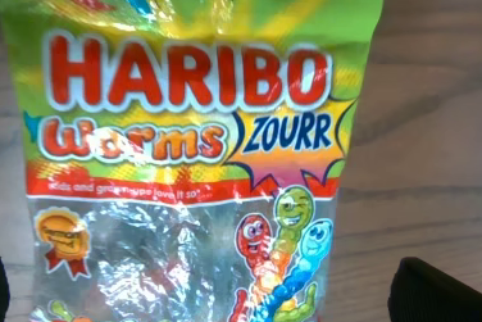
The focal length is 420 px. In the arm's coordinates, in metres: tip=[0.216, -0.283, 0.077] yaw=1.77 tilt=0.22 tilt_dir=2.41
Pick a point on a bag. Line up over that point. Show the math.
Bag: pixel (185, 144)
Where the gripper would land: (164, 173)
Error right in the image ~ 0.007 m
Error up in the image ~ 0.011 m
Image right, in the arm's axes = (cos(yaw), sin(yaw)) = (cos(1.77), sin(1.77)) = (-0.198, 0.980)
Image up, in the arm's axes = (-sin(yaw), cos(yaw)) = (-0.980, -0.198)
Move = error right * image right + error up * image up = 0.007 * (-0.198, 0.980) + 0.011 * (-0.980, -0.198) = (-0.012, 0.005) m
New position = tip + move = (0.216, -0.283) + (-0.012, 0.005) = (0.204, -0.278) m
Length of the move = sqrt((-0.012)**2 + 0.005**2) = 0.013 m
Already lined up (within 0.02 m)? 0.013 < 0.02, so yes
